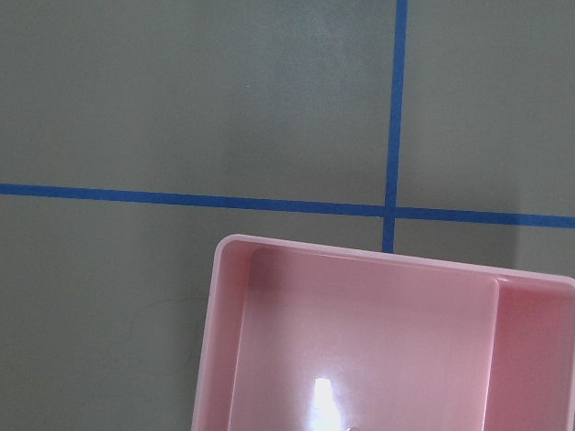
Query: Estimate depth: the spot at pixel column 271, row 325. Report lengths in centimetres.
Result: 38.5
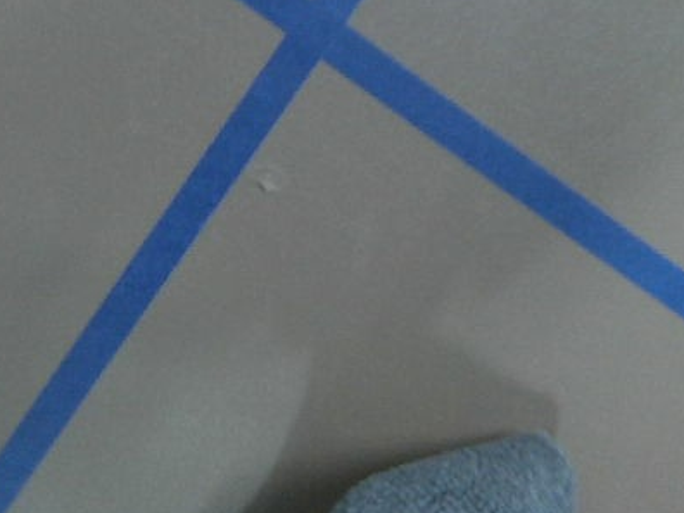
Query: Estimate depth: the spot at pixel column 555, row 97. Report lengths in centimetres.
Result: 20.0
